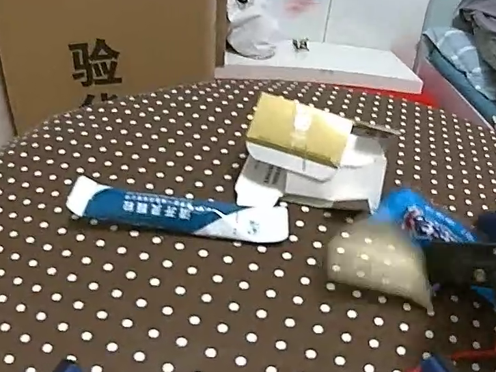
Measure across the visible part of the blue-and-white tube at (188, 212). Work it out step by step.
True span ≈ 10.7 cm
Edges: (68, 195), (288, 227)
Span in pixels = √((288 - 68)² + (227 - 195)²) = 222 px
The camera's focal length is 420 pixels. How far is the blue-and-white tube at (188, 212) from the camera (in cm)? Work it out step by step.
Depth = focal length · true span / span in pixels = 420 · 10.7 / 222 = 20.2 cm
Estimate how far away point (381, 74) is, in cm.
121.8
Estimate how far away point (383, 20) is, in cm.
134.2
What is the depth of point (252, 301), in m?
0.173
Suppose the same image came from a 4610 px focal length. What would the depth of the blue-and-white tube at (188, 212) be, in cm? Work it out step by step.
Depth = focal length · true span / span in pixels = 4610 · 10.7 / 222 = 222.2 cm
